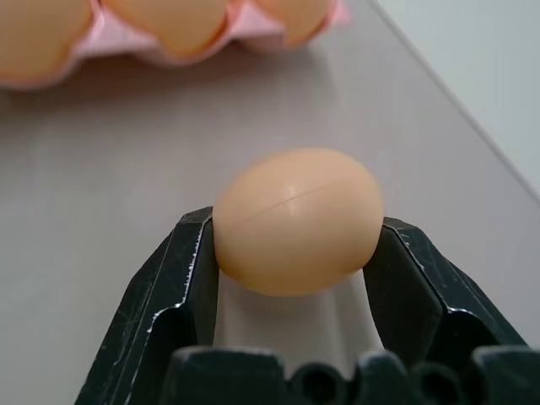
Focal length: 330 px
For this image, determine the depth of the point at (305, 175). Use inches. Roughly is fine. Return JSON.
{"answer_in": 3}
What is the distance between the camera and the point at (296, 38)? Use inches. Roughly is fine. Return JSON.
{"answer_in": 5}
Measure the straight-line distance from the point at (269, 98) to the point at (305, 175). Use inches. Roughly is fine. Return JSON.
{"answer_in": 3}
If I'm looking through this camera, how far away is the point at (288, 197)? Use inches. Roughly is fine. Return JSON.
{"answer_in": 3}
Give the depth of the point at (269, 98) relative to the camera. Use inches. Roughly is fine. Return JSON.
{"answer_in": 6}
